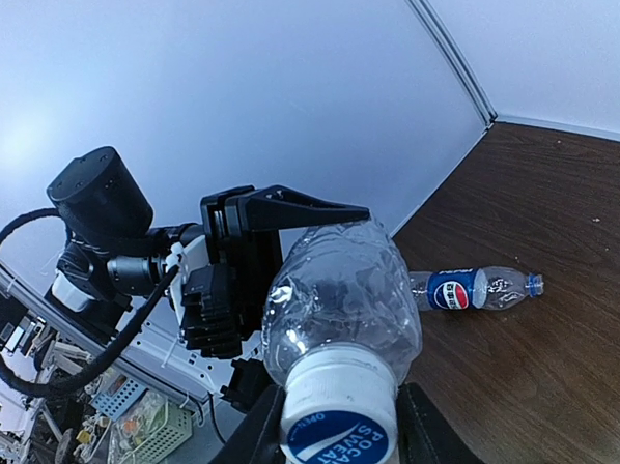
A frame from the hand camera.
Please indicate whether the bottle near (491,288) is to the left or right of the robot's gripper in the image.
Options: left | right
right
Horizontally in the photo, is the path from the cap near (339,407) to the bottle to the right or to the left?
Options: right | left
right
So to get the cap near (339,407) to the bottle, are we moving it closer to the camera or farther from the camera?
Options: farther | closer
farther
